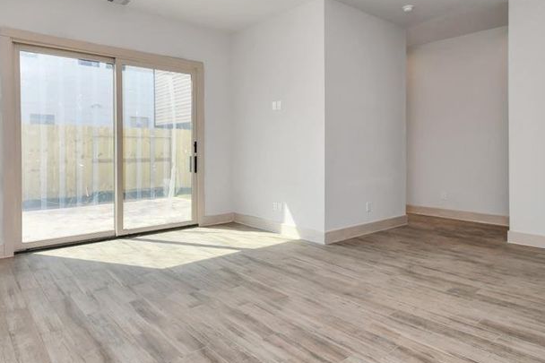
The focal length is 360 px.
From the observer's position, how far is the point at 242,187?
5.60 meters

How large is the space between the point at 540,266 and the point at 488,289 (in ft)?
3.50

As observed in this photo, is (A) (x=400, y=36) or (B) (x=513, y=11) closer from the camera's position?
(B) (x=513, y=11)

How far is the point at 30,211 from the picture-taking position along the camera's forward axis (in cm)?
388

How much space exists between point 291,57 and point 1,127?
3.51 m

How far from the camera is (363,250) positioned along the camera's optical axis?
424 centimetres

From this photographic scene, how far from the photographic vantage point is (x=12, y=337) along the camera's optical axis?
214 centimetres

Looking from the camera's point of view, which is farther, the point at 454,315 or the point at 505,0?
the point at 505,0

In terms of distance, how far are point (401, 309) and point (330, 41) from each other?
10.3ft

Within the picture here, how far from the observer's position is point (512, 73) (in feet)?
14.9

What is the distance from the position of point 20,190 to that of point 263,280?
9.30 ft

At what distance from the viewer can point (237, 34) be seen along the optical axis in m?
5.53

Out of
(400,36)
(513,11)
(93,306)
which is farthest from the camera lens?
(400,36)

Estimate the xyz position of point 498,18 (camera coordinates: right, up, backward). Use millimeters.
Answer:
(3191, 2334, -5191)

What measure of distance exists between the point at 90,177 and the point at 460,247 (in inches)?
179

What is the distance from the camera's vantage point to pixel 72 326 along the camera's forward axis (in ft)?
7.54

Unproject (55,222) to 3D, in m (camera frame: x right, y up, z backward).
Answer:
(-2.57, -0.48, -4.10)

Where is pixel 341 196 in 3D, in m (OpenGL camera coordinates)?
(0.87, -0.18, -4.70)

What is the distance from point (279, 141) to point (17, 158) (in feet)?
10.3

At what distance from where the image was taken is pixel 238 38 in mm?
5505

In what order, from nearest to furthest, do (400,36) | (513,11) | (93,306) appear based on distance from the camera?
1. (93,306)
2. (513,11)
3. (400,36)

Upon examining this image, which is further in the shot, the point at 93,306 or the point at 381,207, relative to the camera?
the point at 381,207

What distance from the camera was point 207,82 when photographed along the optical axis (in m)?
5.36
